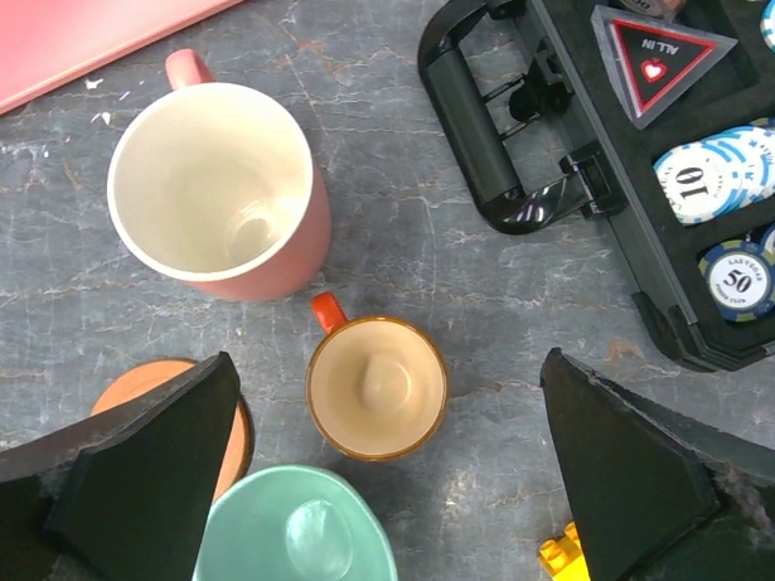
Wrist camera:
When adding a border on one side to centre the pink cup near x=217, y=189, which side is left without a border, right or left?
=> right
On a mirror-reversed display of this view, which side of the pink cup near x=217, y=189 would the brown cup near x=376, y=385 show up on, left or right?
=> left
